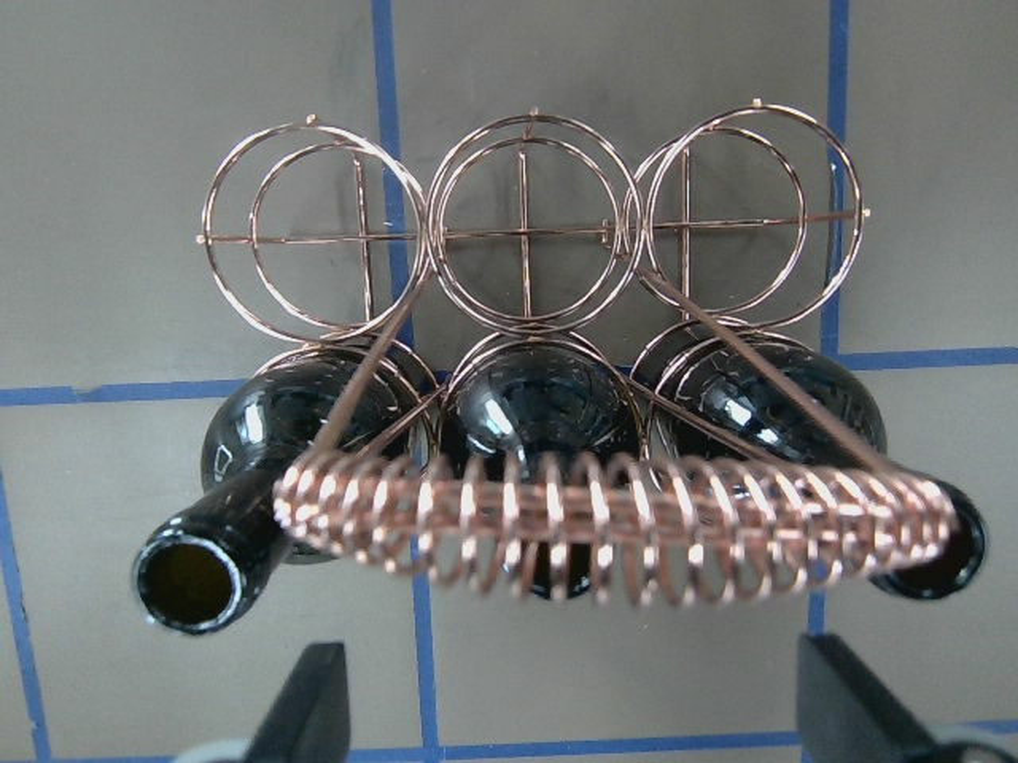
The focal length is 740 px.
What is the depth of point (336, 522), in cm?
9.5
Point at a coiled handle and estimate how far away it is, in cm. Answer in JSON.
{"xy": [719, 531], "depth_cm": 9.1}
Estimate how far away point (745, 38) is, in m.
0.38
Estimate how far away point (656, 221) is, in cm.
40.1
